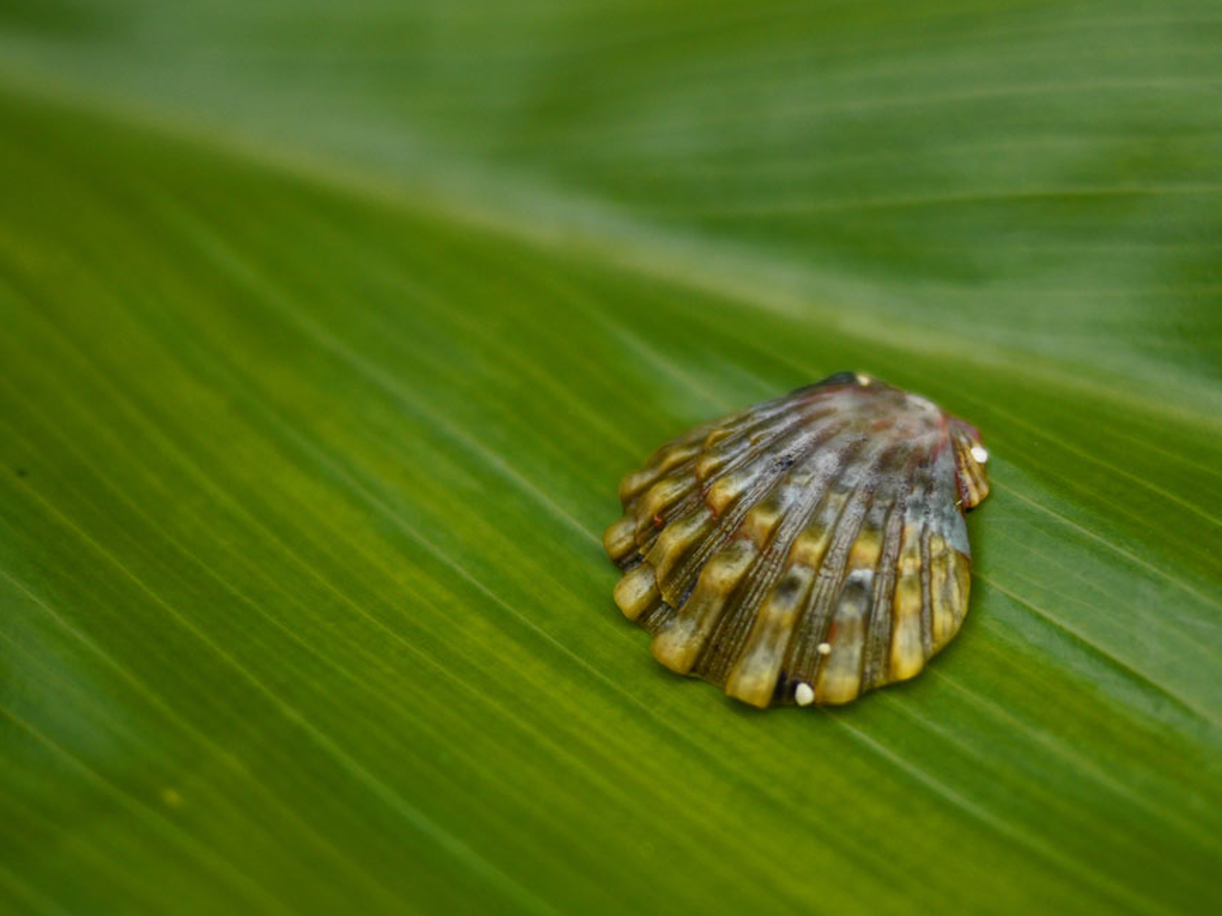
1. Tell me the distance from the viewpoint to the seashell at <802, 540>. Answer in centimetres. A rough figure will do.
About 9 centimetres.
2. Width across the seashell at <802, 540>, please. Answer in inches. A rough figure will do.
Around 1 inch across.
